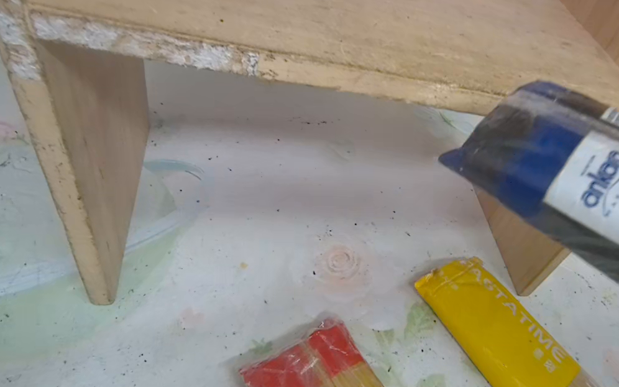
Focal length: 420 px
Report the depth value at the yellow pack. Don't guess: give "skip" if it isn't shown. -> 33.9 cm
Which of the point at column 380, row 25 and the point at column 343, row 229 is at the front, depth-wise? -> the point at column 380, row 25
